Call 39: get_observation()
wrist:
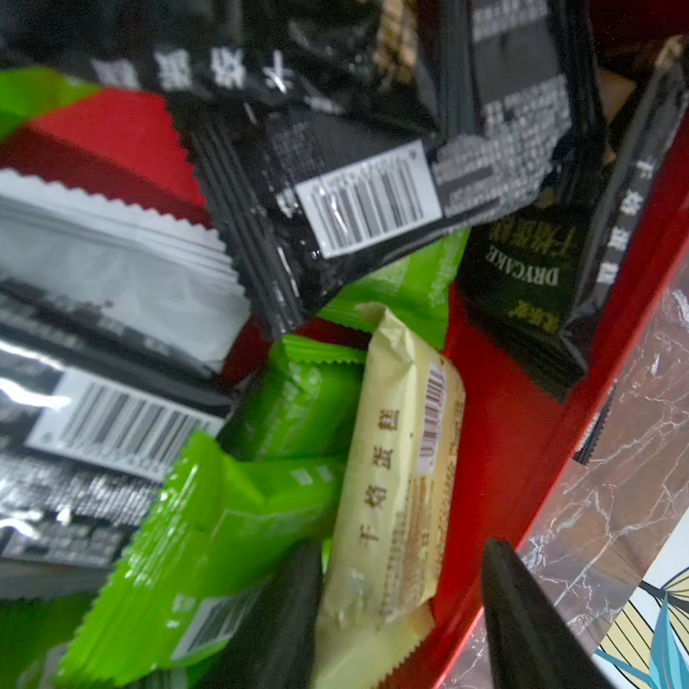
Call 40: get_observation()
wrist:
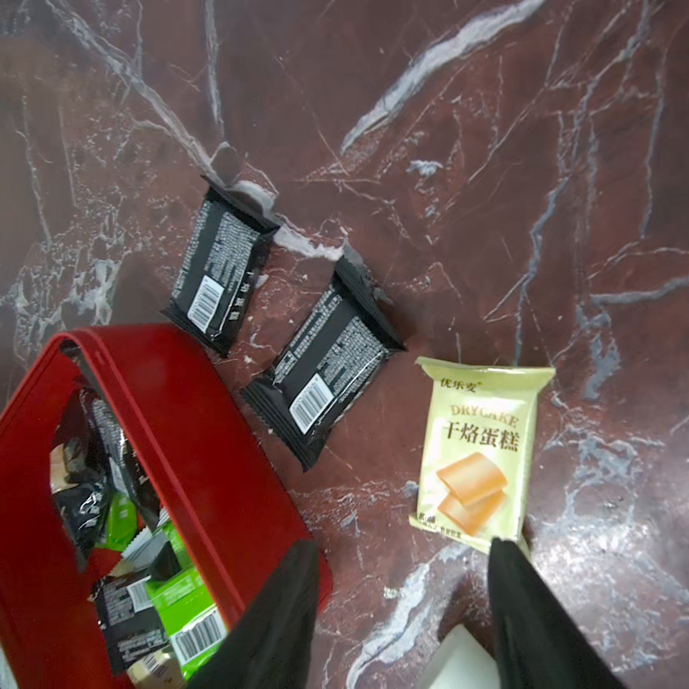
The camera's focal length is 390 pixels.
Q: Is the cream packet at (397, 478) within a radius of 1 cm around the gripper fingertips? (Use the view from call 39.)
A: No
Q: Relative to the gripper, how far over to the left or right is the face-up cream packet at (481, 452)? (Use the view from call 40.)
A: Right: 3.2 cm
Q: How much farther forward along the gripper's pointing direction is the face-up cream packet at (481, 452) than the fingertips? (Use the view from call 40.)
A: Approximately 6.1 cm
